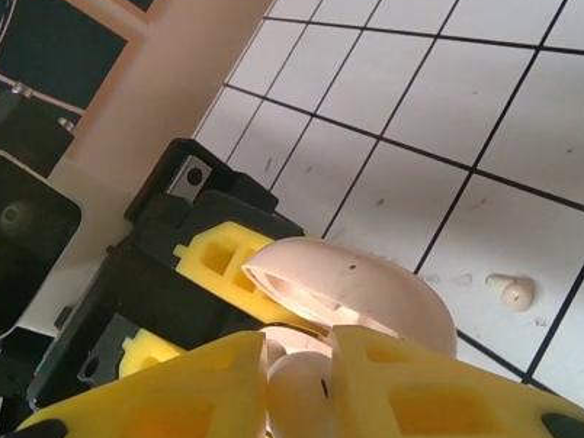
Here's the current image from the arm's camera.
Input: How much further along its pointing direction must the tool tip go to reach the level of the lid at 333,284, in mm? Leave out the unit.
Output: 18
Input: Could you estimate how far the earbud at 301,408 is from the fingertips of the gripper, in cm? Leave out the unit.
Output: 0.9
